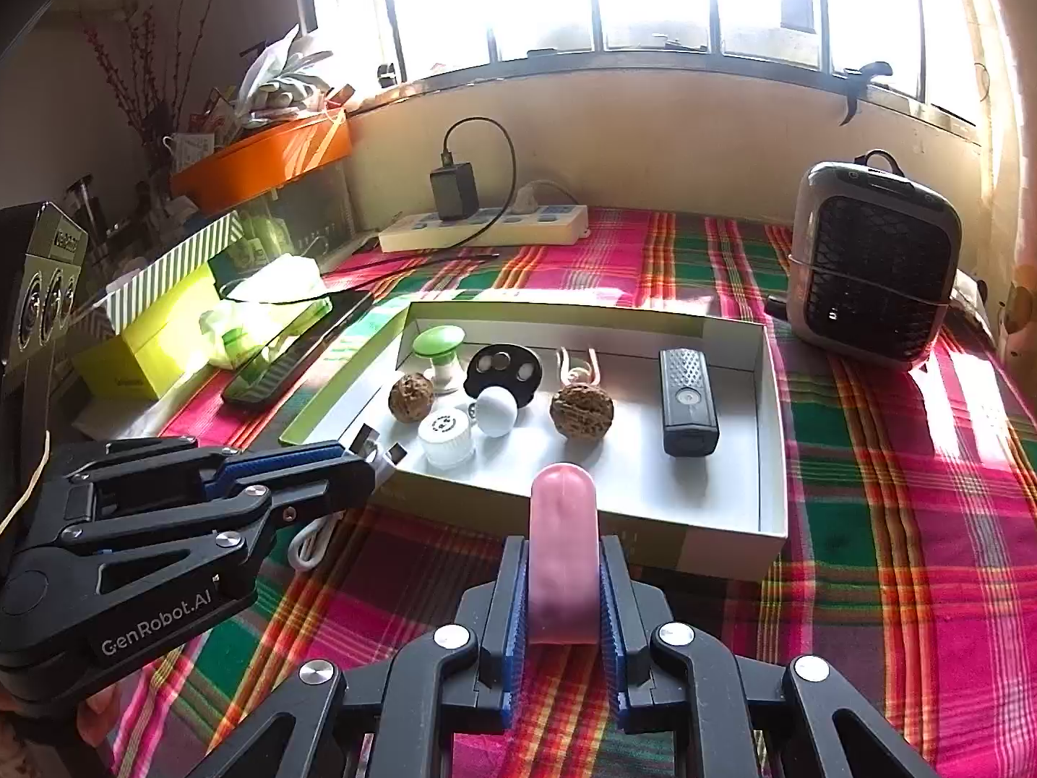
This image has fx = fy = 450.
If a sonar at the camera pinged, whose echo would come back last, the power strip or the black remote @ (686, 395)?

the power strip

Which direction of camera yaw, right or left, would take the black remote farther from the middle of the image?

left

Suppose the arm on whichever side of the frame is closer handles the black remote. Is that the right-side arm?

yes

